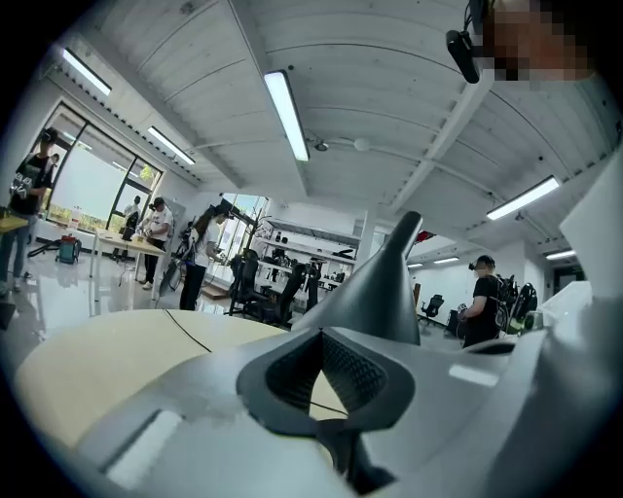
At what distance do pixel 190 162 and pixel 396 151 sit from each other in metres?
3.106

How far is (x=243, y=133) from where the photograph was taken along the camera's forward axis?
1584mm

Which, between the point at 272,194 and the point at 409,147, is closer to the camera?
the point at 409,147

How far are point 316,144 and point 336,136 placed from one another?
0.340m

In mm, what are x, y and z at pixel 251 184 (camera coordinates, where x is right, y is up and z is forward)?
(-1377, 1520, 2944)

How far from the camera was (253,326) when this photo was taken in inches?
23.31

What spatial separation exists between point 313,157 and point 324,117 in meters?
0.663

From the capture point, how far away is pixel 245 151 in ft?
6.388

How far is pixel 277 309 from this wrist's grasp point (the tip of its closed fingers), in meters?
1.553

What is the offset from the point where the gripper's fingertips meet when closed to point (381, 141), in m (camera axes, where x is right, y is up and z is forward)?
(0.734, 1.283, 1.200)

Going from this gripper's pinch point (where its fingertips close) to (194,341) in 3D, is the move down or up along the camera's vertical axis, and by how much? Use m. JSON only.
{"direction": "down", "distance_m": 0.220}

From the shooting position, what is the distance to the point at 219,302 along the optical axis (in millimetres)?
2140

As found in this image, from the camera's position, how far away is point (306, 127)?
1.377m

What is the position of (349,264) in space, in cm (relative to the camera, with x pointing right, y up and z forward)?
(55.0, -17.5, 219.4)

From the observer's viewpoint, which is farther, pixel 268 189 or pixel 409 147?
pixel 268 189

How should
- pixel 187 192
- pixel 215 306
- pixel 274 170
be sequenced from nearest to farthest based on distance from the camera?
pixel 215 306 < pixel 274 170 < pixel 187 192

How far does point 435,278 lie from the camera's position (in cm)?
382.6

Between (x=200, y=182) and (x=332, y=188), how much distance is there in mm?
3338

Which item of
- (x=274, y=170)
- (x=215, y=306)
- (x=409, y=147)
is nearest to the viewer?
(x=409, y=147)

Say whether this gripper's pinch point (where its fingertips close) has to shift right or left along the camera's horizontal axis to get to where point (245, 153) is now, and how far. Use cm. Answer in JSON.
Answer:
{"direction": "left", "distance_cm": 111.2}

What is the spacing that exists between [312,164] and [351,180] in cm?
65.6

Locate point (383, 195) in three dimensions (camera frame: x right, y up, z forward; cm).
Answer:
(118.6, 99.1, 228.8)

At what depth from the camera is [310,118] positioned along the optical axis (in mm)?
1241

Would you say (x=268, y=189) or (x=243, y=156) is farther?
(x=268, y=189)

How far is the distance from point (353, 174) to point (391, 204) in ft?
3.113

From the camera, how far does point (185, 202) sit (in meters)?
2.783

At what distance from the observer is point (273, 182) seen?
2.759 metres
